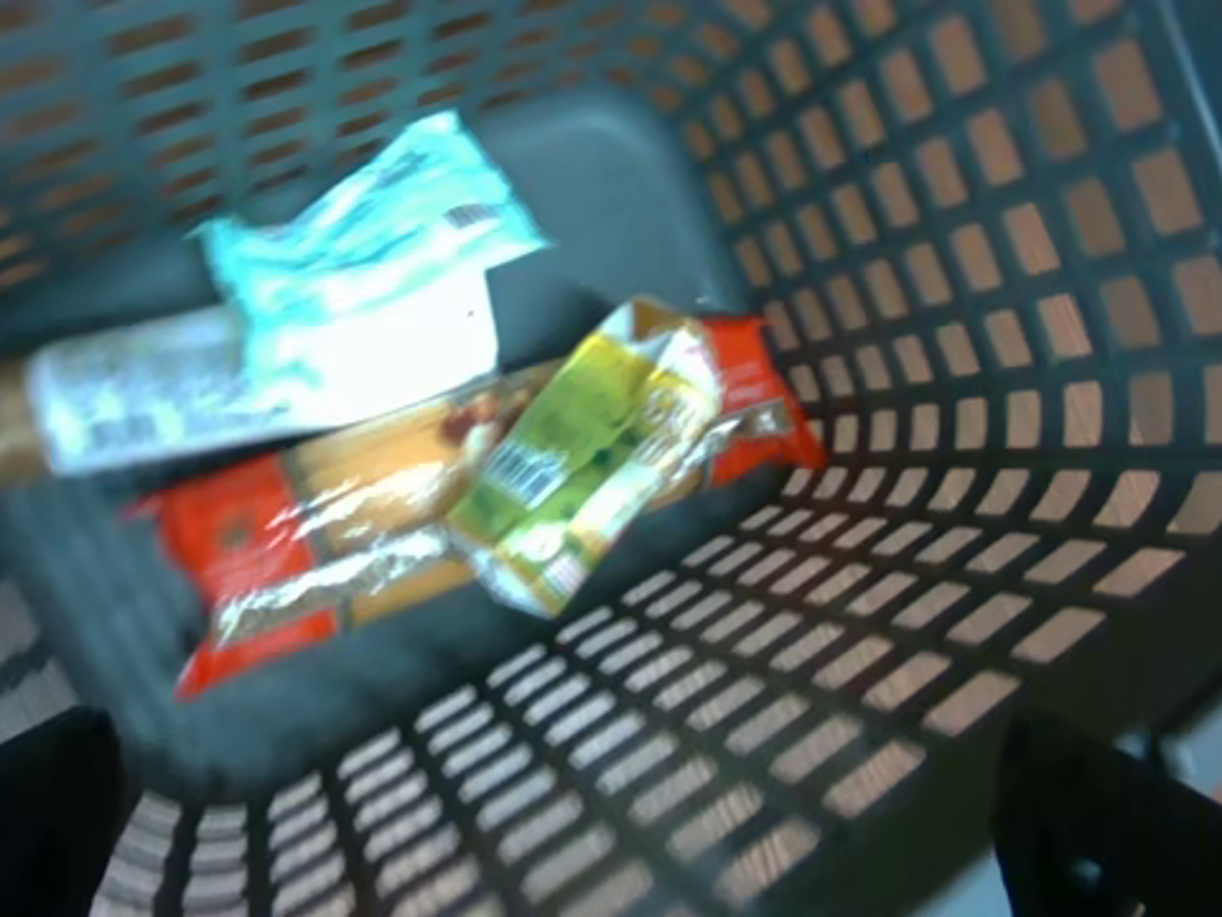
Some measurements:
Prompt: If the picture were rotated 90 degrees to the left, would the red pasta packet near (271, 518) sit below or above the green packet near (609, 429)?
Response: Below.

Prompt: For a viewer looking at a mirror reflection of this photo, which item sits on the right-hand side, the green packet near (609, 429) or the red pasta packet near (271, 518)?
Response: The red pasta packet.

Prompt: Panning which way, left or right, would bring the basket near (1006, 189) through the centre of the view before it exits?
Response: Right.

